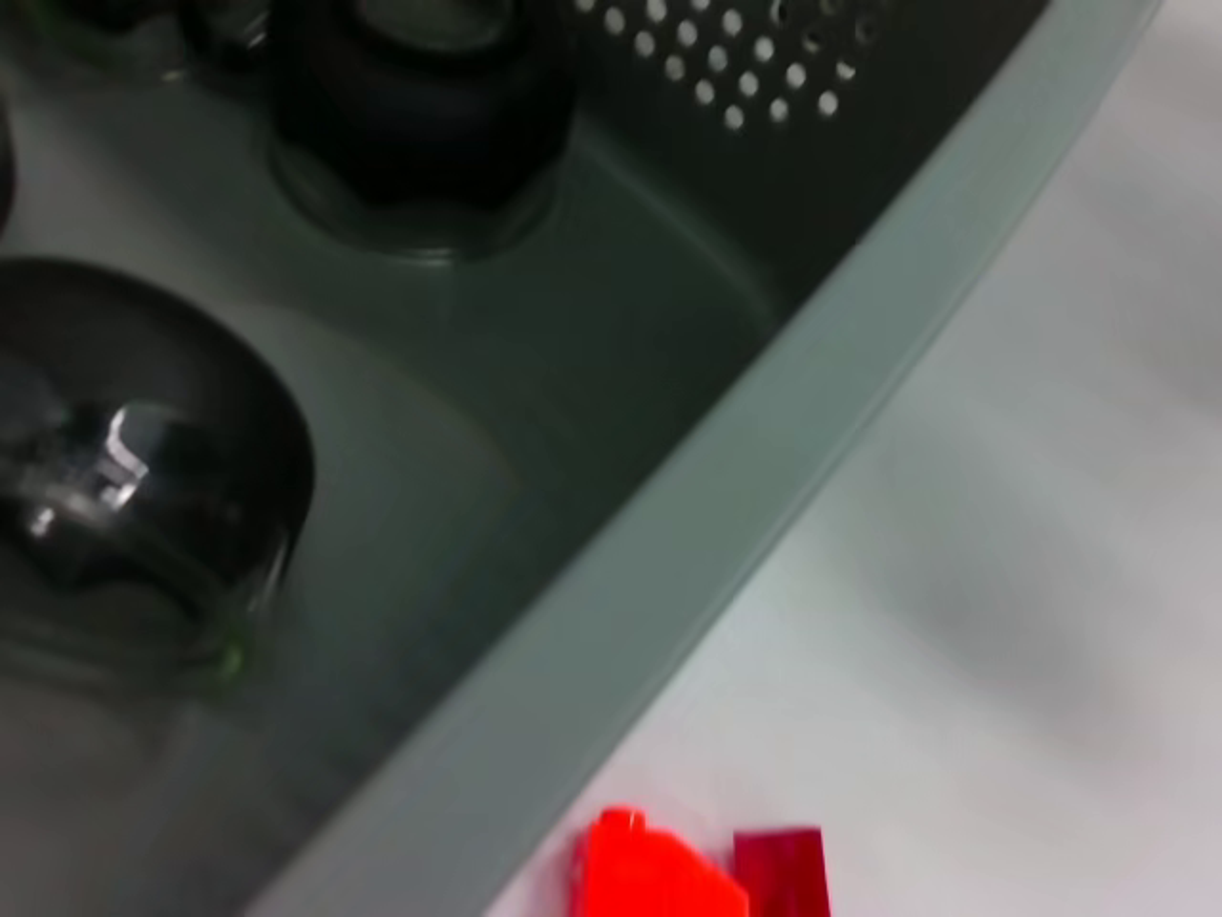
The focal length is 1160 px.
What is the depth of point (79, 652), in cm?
21.9
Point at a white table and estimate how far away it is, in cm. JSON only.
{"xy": [1032, 533], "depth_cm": 28.9}
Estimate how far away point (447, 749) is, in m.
0.075
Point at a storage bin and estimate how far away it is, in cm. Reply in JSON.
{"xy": [762, 409], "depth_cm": 9.5}
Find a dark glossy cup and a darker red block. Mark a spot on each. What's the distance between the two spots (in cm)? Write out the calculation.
Dark glossy cup: at (134, 497), depth ≈ 16.9 cm
Darker red block: at (783, 874), depth ≈ 22.6 cm
Offset in the image plane ≈ 12.7 cm
Depth offset = 22.6 − 16.9 = 5.7 cm
Straight-line distance = √(offset in the image plane² + depth offset²) = √(12.7² + 5.7²) = 13.9 cm
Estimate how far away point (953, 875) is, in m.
0.241
